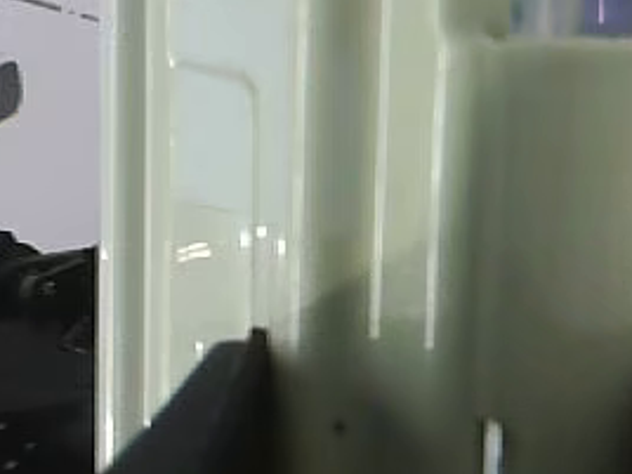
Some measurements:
point (553, 274) depth value = 9.8 centimeters
point (211, 95) z distance from camera = 13.1 centimeters
distance camera to point (385, 267) = 10.3 centimeters
point (564, 114) depth estimate = 9.6 centimeters
measured distance point (479, 399) to point (564, 114) = 2.5 centimeters
